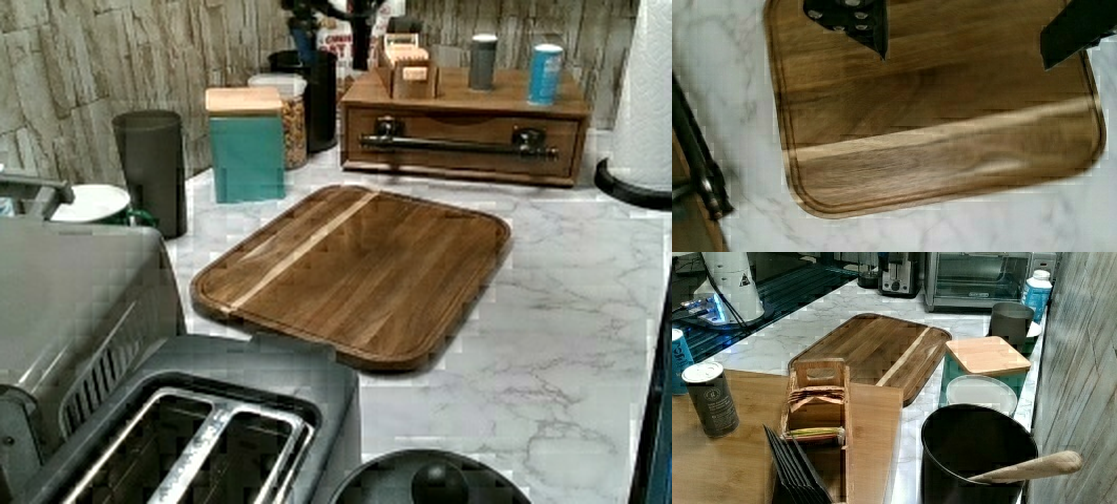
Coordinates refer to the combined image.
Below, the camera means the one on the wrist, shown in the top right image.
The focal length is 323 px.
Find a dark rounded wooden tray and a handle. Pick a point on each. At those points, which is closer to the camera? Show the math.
Dark rounded wooden tray: at (934, 142), depth ≈ 39.2 cm
Handle: at (696, 158), depth ≈ 31.6 cm
Compare the depths: 31.6 < 39.2
Closer: handle
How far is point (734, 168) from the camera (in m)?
0.40
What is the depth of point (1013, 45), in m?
0.41
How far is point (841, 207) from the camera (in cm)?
37.9
